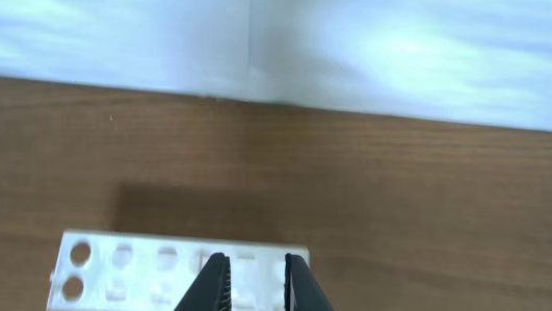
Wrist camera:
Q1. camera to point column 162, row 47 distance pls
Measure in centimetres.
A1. That's 32 cm.

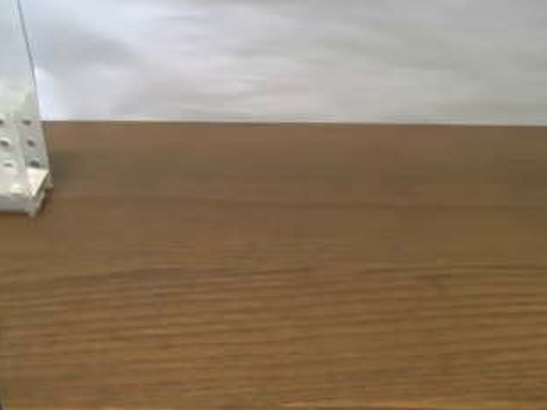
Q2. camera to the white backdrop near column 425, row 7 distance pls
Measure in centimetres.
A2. That's 58 cm.

